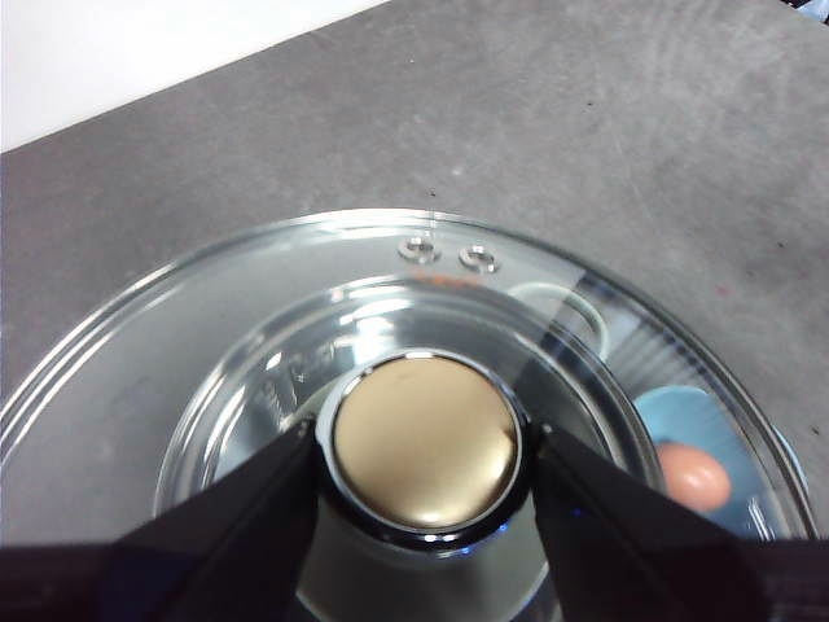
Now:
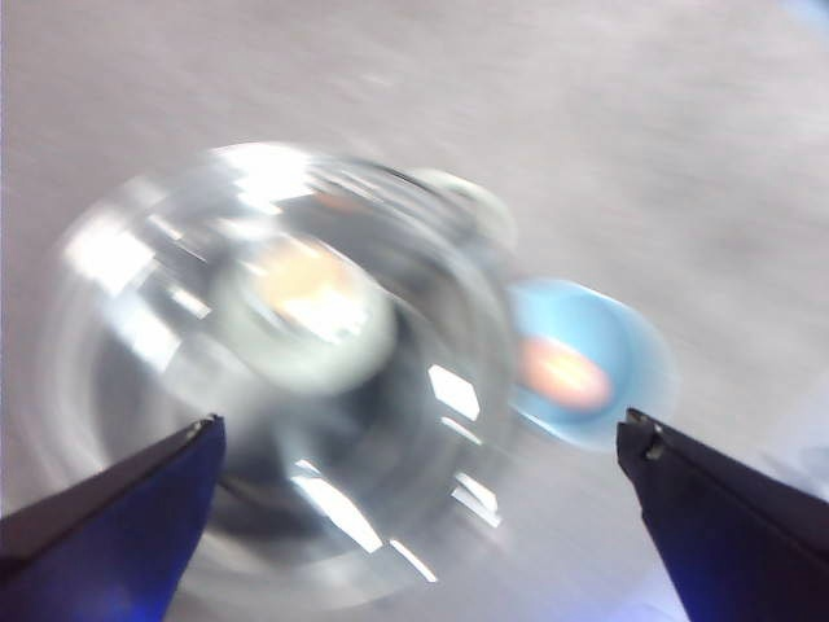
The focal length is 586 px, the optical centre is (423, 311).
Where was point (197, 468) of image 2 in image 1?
on the gripper
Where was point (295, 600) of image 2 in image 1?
on the gripper
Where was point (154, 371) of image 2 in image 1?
hidden
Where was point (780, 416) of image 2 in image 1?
out of view
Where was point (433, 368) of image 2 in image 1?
hidden
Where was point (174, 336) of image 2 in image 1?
hidden
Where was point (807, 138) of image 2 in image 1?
out of view
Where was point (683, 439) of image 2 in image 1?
on the gripper
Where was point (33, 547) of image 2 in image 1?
on the gripper
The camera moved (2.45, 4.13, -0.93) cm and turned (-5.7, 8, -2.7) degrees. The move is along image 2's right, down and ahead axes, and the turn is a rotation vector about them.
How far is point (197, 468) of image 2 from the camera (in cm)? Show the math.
Match in image 1: it moves with the camera, so can't triangulate
Depth by eye ~ 10.0 cm
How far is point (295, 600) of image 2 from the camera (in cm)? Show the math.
Match in image 1: it moves with the camera, so can't triangulate
Depth by eye ~ 6.5 cm
